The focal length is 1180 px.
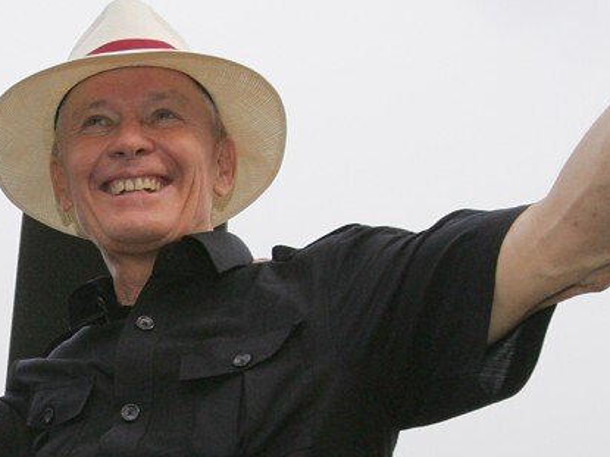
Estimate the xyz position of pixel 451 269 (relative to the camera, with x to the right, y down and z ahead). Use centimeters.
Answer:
(21, 6, 186)

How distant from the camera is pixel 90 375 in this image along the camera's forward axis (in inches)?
87.9

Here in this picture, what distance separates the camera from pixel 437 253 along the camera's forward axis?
6.15ft

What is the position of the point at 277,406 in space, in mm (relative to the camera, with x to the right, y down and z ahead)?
(-47, 287, 1928)

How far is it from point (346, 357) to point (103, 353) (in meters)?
0.54

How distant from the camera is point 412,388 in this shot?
1962mm

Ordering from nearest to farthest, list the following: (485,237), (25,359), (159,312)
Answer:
(485,237) → (159,312) → (25,359)

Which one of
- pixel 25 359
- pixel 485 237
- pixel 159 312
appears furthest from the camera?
pixel 25 359

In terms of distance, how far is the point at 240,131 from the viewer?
275 centimetres

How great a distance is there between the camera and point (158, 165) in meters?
2.41

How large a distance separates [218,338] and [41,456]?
470mm

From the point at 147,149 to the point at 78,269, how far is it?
0.72 m

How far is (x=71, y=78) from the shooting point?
2603 millimetres

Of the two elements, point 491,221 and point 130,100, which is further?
point 130,100

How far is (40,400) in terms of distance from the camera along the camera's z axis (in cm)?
234

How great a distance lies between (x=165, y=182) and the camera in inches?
94.7

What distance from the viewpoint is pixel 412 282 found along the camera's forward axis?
1.90 meters

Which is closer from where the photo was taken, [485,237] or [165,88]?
[485,237]

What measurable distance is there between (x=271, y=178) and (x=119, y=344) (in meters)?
0.87

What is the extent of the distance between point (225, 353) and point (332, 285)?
218 mm

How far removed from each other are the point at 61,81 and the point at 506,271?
4.09 ft

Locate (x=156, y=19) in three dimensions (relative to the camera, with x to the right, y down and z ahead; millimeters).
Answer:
(-336, -475, 2677)

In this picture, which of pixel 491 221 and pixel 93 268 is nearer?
pixel 491 221
